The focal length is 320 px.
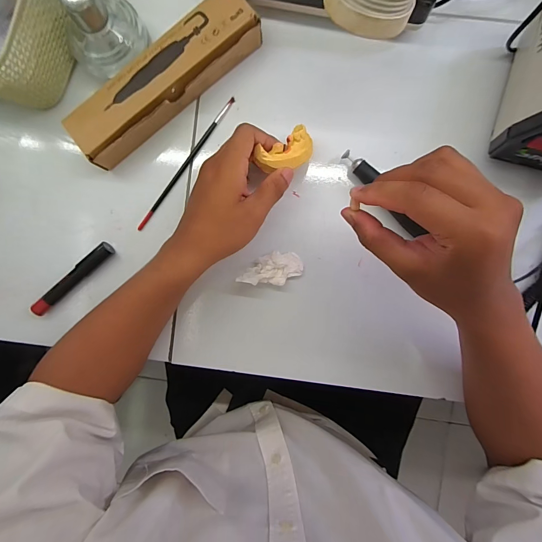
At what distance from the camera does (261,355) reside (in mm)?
367

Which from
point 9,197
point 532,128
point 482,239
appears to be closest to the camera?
point 482,239

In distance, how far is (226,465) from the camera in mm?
394

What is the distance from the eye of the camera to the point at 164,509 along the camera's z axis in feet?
0.942

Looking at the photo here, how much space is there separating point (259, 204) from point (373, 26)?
0.149m

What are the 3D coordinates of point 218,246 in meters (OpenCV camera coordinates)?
(-0.045, -0.021, 0.274)

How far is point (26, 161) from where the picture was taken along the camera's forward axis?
0.355 meters

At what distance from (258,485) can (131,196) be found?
1.154ft

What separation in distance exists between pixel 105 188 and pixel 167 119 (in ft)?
0.333

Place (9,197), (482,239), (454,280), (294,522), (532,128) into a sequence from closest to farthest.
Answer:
(482,239)
(454,280)
(532,128)
(294,522)
(9,197)

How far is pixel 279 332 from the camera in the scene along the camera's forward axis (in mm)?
364

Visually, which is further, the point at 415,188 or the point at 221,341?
the point at 221,341

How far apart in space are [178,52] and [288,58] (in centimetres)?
11.3

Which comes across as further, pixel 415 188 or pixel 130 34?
pixel 130 34

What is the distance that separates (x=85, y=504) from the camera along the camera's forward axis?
25.2 centimetres

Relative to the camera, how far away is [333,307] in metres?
0.361

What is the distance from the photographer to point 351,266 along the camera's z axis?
34.8cm

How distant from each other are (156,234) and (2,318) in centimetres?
20.1

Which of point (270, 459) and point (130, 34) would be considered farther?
point (270, 459)

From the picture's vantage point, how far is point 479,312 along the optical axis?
22.6cm

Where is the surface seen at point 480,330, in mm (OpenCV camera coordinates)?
(157, 44, 240)

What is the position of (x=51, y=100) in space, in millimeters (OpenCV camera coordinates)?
(-232, -180, 340)

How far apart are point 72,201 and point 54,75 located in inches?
4.90
